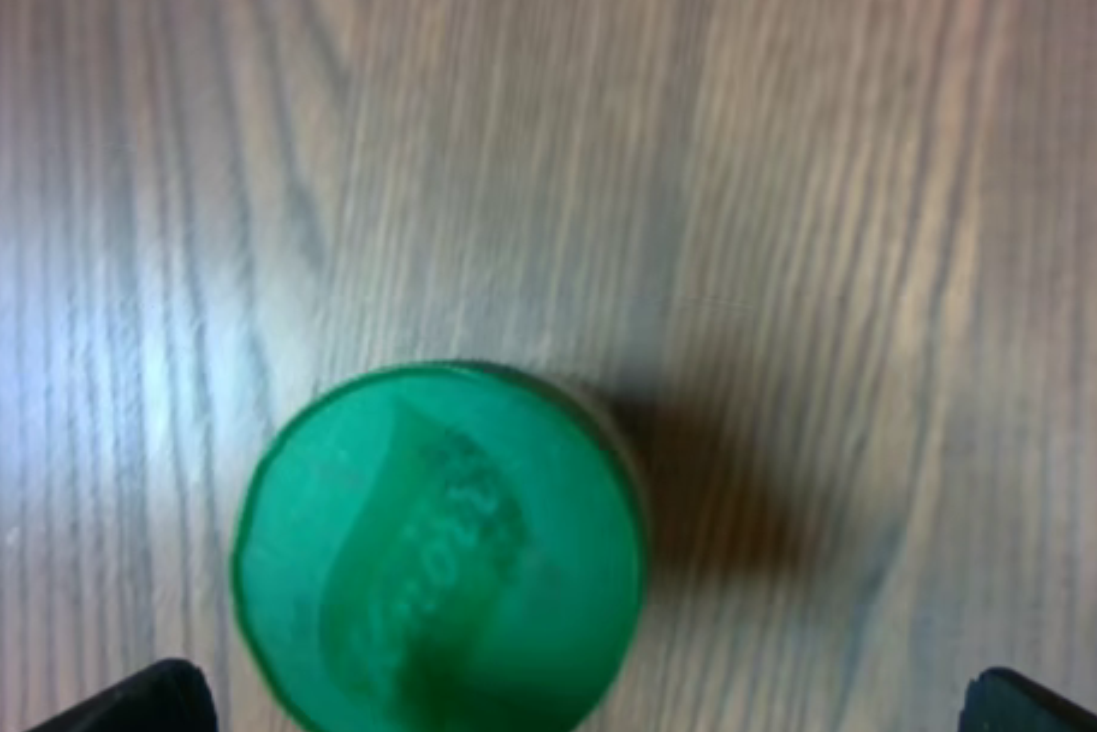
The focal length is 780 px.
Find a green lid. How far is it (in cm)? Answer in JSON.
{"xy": [441, 555], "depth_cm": 11.2}
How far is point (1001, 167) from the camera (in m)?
0.19
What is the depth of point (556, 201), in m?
0.20
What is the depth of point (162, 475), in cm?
21.5
